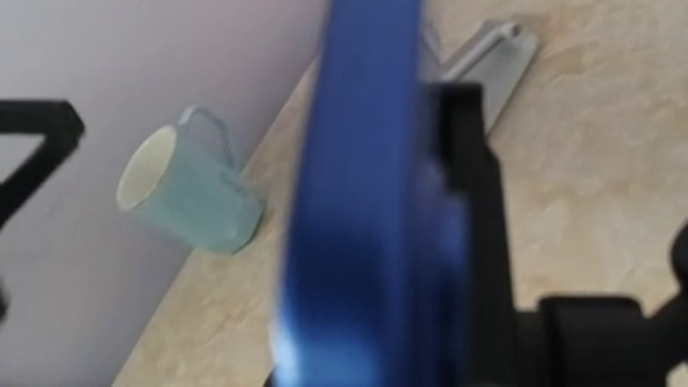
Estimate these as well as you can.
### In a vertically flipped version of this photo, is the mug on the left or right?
left

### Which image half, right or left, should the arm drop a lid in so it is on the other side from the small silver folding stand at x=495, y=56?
left

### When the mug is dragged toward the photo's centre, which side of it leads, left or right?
right

